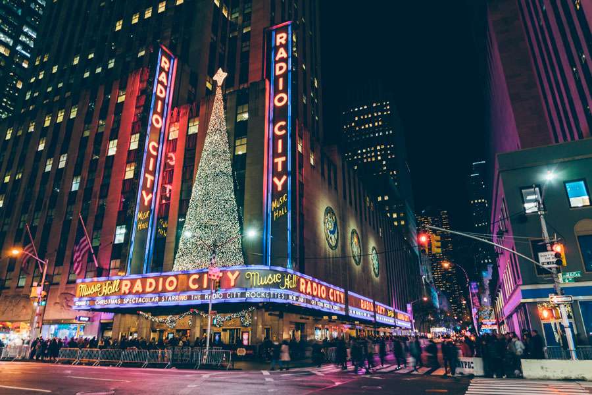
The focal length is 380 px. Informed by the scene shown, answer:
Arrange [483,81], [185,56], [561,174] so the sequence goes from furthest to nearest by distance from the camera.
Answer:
[483,81]
[185,56]
[561,174]

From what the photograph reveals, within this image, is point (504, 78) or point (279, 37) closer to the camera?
point (279, 37)

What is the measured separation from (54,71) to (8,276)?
4029 cm

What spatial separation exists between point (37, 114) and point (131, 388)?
61667 mm

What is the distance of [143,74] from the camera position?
52.0m

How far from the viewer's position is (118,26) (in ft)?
221

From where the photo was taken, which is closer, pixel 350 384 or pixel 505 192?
pixel 350 384

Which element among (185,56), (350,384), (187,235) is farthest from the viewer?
(185,56)

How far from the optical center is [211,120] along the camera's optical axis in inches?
1575

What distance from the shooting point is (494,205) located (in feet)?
149

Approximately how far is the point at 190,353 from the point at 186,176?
2076 centimetres

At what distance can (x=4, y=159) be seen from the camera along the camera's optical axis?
197 ft

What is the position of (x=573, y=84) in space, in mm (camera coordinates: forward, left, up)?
(35781, -26216, 10667)

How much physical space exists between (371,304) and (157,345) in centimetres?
3539

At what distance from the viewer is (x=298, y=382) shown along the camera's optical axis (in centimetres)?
1593

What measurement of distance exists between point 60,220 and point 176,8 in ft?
124

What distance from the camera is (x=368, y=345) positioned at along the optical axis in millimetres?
21984

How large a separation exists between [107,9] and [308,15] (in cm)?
3788

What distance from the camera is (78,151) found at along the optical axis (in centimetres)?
5250

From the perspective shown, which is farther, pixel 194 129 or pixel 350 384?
pixel 194 129

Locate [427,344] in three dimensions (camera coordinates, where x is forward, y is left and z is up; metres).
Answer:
(21.83, -7.61, -8.48)

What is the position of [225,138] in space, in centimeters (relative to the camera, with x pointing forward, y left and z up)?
(3894, 728, 606)

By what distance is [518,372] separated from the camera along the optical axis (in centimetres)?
1708
